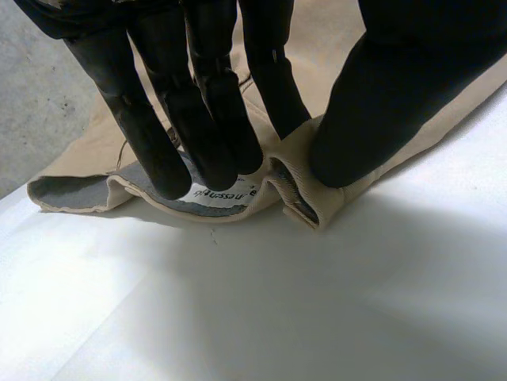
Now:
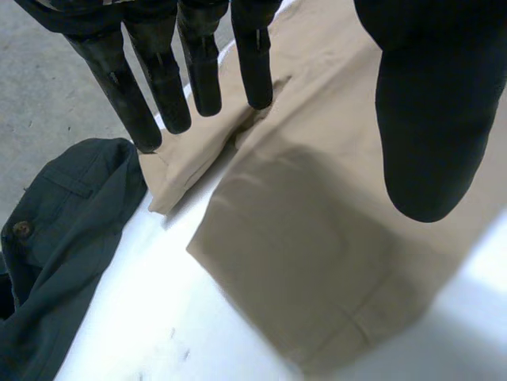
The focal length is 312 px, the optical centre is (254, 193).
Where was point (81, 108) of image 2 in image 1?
out of view
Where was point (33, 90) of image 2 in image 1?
out of view
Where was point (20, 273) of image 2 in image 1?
out of view
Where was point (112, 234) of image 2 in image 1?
out of view
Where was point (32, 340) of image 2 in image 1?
out of view
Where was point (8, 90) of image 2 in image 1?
out of view
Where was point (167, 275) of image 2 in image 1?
out of view
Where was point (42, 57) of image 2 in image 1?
out of view
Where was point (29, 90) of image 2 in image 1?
out of view
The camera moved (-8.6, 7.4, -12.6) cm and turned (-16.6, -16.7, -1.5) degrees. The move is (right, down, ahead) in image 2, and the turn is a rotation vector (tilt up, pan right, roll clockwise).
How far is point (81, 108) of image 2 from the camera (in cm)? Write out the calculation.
Match in image 1: out of view, so can't triangulate
Estimated depth: about 63.9 cm
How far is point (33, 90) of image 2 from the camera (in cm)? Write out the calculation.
Match in image 1: out of view, so can't triangulate
Estimated depth: about 59.1 cm
